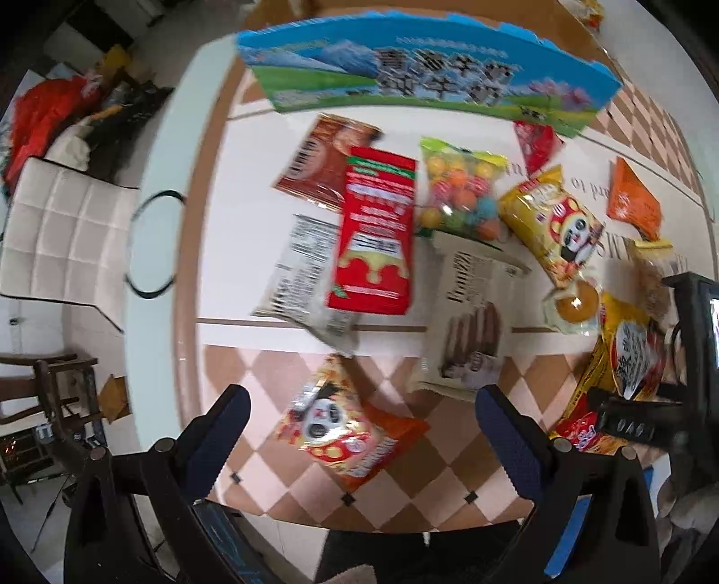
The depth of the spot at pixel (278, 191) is 213 mm.
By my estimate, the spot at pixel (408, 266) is 200 mm from the camera.
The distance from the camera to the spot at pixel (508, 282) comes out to 185 mm.
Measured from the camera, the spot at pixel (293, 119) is 218 mm away.
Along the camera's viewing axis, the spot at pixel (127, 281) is 232 mm out.
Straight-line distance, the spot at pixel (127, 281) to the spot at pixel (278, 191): 205 mm.
